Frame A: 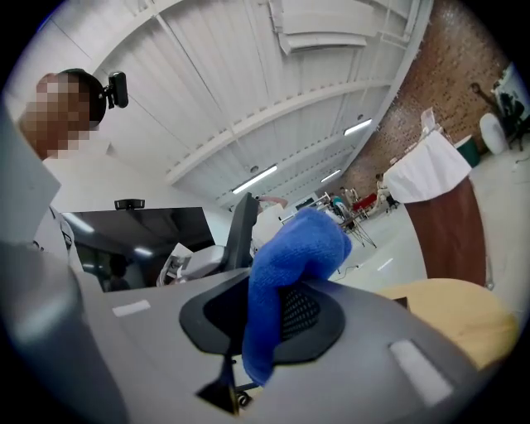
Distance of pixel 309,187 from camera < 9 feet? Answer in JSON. {"value": false}
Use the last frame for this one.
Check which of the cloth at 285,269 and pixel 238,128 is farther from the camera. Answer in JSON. {"value": "pixel 238,128"}
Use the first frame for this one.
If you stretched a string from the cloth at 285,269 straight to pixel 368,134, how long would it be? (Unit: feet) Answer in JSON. {"value_ft": 18.2}
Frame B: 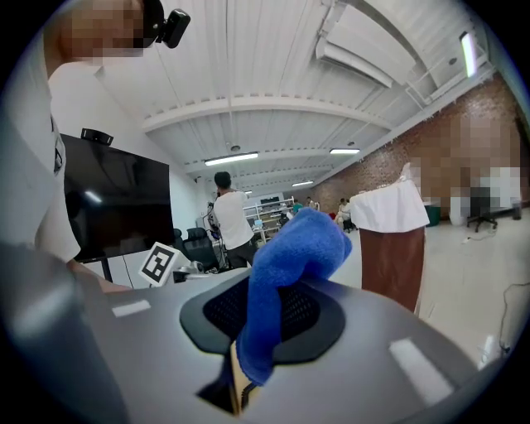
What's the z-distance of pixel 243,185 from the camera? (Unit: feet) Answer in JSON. {"value_ft": 15.1}
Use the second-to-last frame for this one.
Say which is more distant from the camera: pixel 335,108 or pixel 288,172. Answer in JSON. {"value": "pixel 288,172"}
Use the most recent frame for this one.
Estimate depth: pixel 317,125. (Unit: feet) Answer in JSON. {"value_ft": 8.2}
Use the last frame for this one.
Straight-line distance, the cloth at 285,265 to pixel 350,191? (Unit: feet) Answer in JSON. {"value_ft": 18.2}
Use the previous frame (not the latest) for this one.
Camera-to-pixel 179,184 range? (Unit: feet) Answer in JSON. {"value_ft": 7.3}
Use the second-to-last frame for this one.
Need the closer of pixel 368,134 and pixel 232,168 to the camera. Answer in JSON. {"value": "pixel 232,168"}
